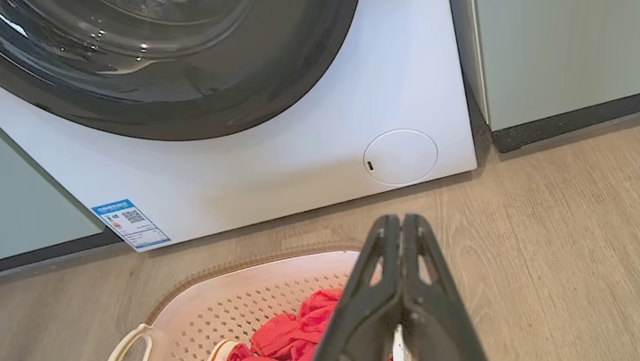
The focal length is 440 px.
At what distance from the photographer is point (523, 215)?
0.617 metres

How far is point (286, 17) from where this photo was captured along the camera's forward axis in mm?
483

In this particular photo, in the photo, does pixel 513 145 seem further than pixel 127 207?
No

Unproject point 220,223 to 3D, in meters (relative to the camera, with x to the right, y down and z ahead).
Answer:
(-0.163, 0.071, 0.779)

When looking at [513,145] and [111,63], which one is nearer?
[111,63]

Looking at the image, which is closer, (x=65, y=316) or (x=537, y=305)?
(x=537, y=305)

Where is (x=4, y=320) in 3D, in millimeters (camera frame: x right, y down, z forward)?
(-571, 254, 904)

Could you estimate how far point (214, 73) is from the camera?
21.65 inches

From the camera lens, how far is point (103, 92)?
0.576m

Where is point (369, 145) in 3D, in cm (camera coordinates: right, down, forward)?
(7.1, -5.2, 64.2)

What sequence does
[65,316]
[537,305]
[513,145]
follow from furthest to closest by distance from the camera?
1. [65,316]
2. [513,145]
3. [537,305]

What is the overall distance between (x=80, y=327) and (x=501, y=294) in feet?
2.234

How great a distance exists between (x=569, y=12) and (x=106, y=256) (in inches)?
35.29

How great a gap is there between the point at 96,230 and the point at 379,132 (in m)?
0.521

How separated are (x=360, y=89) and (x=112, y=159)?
369mm

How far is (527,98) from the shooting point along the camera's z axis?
0.595 metres

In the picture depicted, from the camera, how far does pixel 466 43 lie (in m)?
0.572

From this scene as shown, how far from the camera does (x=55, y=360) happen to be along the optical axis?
2.544ft

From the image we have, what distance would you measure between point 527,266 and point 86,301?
2.433 feet

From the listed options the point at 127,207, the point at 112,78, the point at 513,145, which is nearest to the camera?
the point at 112,78

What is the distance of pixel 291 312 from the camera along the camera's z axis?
58.2 centimetres

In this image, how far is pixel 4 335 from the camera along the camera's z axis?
2.865 feet

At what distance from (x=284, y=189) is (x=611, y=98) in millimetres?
522
